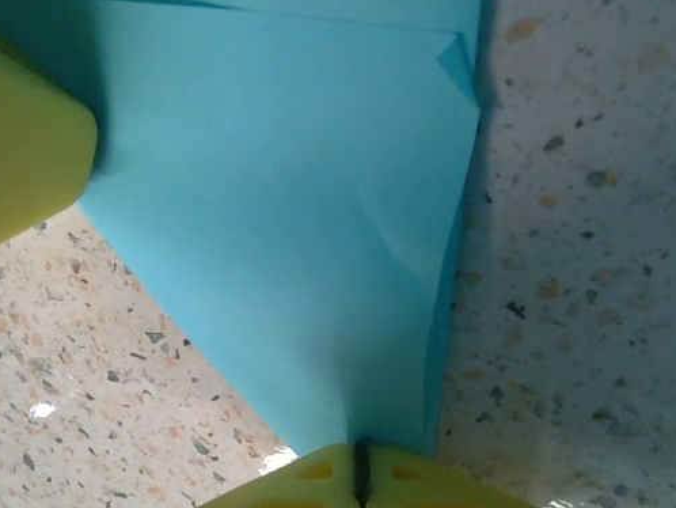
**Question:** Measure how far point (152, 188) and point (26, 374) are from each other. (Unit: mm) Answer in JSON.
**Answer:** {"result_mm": 65}

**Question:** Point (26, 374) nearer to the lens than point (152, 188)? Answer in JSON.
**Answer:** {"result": false}

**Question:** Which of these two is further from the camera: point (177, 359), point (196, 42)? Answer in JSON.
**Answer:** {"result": "point (177, 359)"}

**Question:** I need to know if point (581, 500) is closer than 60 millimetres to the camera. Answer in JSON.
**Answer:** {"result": false}

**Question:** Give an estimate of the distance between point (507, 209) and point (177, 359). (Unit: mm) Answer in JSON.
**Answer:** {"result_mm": 66}

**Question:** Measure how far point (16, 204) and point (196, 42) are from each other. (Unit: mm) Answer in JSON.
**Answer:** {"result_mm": 33}

